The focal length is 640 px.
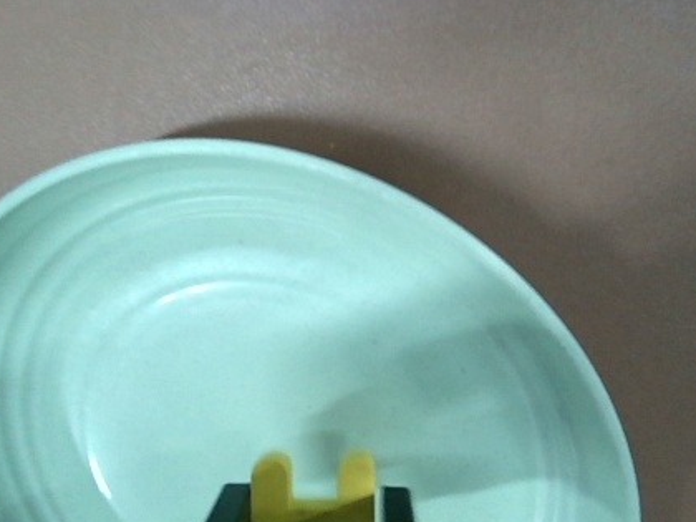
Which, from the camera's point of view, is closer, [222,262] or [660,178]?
[660,178]

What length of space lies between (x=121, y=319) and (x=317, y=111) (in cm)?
8.0

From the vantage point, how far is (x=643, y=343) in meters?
0.157

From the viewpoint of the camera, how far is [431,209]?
14.5 cm

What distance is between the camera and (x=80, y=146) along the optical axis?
174 mm

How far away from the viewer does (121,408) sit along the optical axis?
191mm

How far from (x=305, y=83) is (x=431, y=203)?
42 mm

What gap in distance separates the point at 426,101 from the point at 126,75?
76mm

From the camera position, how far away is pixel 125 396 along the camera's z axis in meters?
0.189

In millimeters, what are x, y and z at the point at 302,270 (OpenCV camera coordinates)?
(-11, 3, 163)

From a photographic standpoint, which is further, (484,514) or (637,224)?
(484,514)

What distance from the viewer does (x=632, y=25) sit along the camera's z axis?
139mm

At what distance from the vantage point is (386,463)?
0.577 ft

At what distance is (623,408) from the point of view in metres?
0.163

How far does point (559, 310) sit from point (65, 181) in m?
0.125

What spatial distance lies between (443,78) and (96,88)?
0.290 feet

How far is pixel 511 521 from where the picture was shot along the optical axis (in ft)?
0.566

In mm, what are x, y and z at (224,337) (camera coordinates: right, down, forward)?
(-34, 21, 175)

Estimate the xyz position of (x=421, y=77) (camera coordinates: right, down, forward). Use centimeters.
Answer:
(1.7, -4.2, 15.1)

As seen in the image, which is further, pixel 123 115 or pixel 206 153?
pixel 123 115

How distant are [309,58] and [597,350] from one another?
0.101 metres
